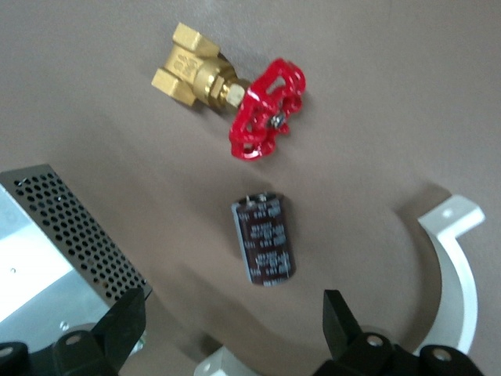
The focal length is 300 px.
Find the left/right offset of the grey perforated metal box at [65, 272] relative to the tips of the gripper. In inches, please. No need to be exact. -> left 4 inches
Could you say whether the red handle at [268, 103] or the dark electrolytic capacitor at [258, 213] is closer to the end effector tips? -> the dark electrolytic capacitor
